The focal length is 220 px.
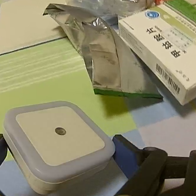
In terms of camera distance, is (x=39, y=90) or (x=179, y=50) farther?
(x=39, y=90)

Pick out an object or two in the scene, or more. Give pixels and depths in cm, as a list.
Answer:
- silver foil pouch [100, 49]: 20.8 cm
- white medicine box [176, 52]: 20.3 cm
- white square night light [58, 135]: 13.7 cm

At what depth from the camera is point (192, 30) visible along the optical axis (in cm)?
21.9

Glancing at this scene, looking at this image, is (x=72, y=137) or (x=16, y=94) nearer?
(x=72, y=137)

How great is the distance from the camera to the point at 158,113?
8.78 inches

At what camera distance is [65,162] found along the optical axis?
0.395 ft

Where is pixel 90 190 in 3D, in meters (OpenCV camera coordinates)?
(-0.004, 0.081, 0.182)

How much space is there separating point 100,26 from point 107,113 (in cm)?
9.1

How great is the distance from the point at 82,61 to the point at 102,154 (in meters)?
0.166

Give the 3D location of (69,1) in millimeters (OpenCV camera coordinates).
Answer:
(-45, -164, 349)

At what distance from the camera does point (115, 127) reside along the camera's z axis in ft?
0.717

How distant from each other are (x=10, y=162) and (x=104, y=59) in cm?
13.7

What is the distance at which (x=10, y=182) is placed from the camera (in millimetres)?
187

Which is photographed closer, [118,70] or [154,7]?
[118,70]

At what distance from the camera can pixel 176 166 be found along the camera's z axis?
0.312 ft

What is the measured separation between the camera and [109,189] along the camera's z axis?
0.182 m

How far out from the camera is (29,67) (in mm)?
279

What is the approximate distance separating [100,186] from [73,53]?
0.578ft
